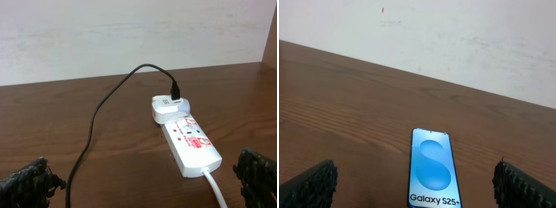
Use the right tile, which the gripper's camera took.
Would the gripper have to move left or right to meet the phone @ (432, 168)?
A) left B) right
B
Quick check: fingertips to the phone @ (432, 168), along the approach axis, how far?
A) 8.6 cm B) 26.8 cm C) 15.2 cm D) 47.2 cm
C
